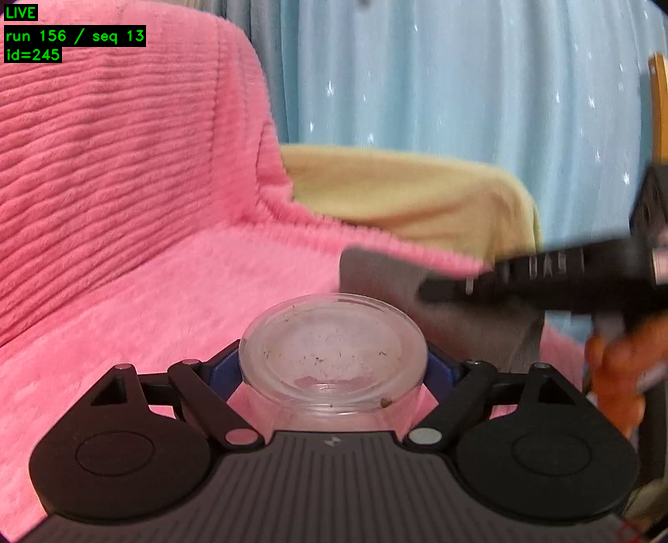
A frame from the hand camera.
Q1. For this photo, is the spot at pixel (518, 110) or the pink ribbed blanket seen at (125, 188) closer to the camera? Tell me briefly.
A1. It looks like the pink ribbed blanket seen at (125, 188) is nearer.

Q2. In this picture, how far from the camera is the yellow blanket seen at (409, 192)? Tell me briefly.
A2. It's roughly 449 millimetres from the lens.

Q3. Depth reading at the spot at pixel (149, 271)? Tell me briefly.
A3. Close to 338 millimetres.

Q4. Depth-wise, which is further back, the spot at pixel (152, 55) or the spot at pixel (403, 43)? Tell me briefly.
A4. It's the spot at pixel (403, 43).

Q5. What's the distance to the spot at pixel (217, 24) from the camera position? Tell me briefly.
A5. It's 358 millimetres away.

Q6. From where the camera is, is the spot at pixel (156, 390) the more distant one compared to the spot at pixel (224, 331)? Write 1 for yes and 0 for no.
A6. 0

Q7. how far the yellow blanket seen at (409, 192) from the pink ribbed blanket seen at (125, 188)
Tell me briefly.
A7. My estimate is 392 millimetres.

